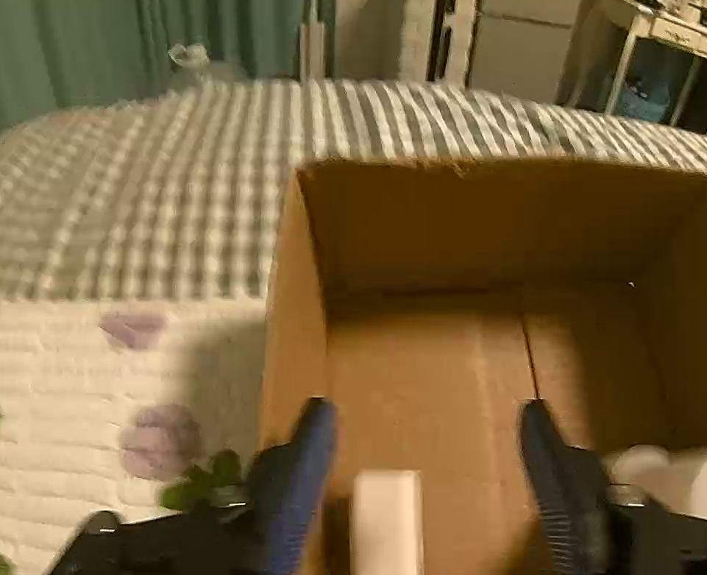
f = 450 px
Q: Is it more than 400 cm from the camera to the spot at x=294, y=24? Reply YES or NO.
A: NO.
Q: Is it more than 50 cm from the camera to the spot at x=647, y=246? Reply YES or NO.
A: NO.
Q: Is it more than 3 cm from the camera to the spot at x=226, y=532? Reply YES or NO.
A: YES.
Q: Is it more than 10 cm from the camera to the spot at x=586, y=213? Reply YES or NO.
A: YES.
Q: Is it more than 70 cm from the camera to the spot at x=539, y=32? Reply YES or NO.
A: YES.
